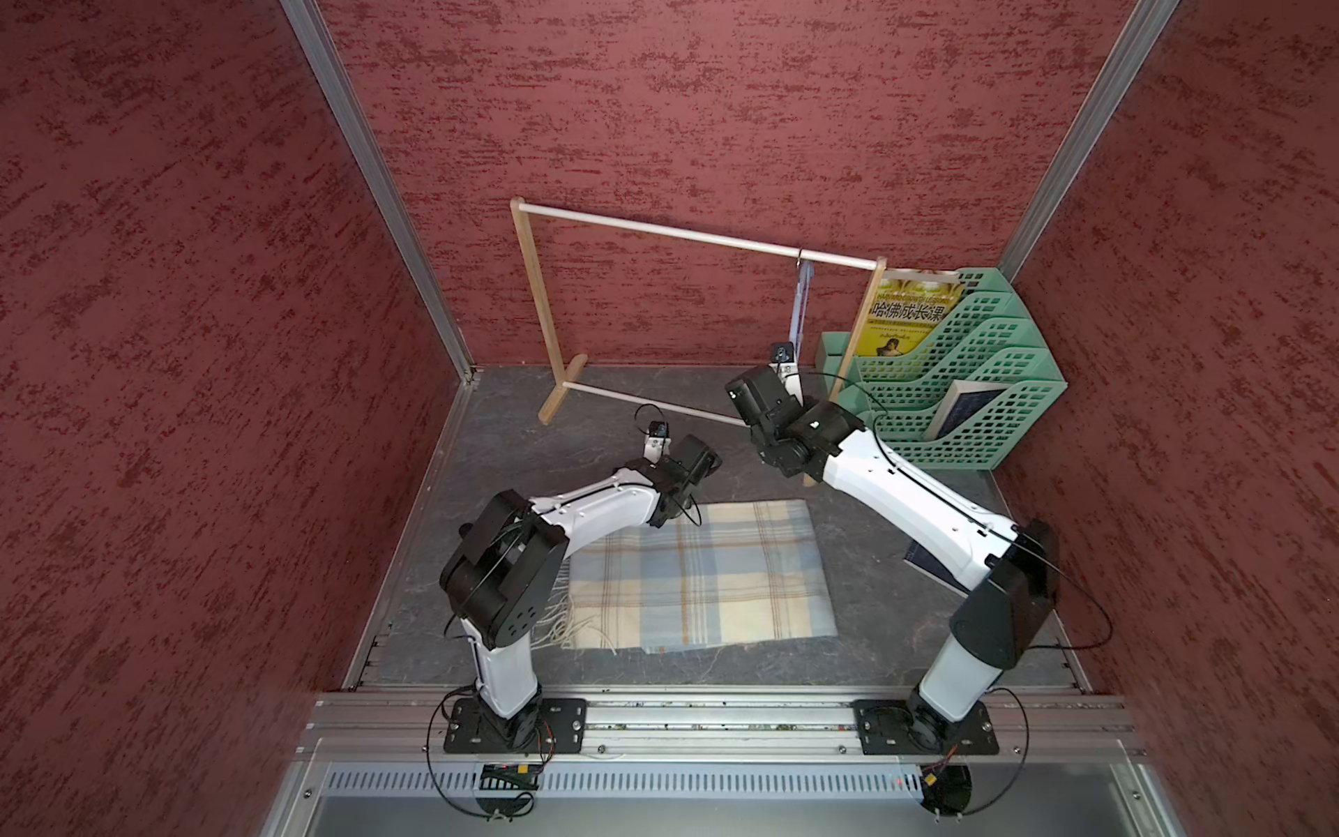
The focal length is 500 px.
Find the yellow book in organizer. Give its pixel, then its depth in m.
(890, 329), 1.113 m
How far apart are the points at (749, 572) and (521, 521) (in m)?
0.493
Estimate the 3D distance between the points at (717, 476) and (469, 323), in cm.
67.5
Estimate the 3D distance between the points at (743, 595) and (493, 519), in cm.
50.7
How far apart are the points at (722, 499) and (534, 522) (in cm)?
54.1
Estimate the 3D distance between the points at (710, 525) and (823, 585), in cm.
22.6
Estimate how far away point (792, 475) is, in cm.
63.8
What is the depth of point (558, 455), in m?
1.075
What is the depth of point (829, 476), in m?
0.558
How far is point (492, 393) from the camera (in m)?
1.187
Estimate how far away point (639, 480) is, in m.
0.650
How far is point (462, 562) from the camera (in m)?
0.504
